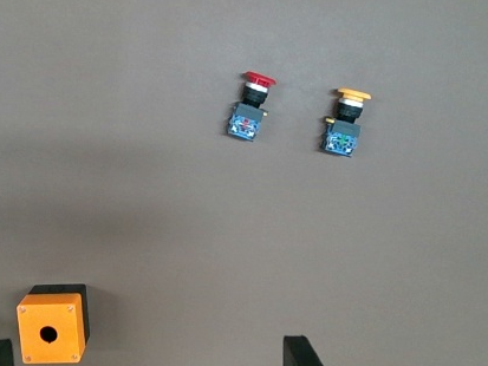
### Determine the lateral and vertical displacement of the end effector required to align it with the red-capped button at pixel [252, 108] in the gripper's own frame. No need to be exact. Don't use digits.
ten centimetres right; ten centimetres up

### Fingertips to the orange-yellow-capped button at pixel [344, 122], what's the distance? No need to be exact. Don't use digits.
forty-five centimetres

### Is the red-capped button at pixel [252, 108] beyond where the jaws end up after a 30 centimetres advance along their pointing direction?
yes

